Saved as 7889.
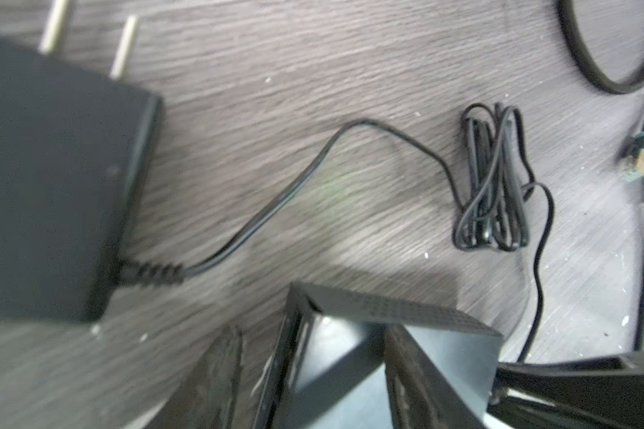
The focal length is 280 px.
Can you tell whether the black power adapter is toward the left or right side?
Left
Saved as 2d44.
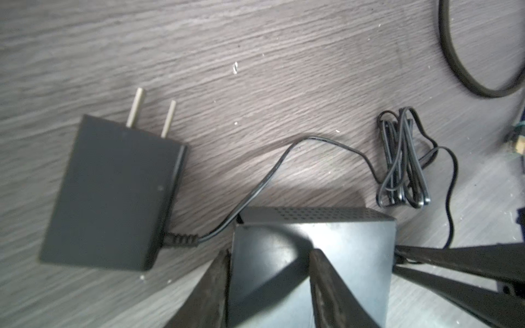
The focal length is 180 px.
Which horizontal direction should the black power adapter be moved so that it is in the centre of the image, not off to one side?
Right
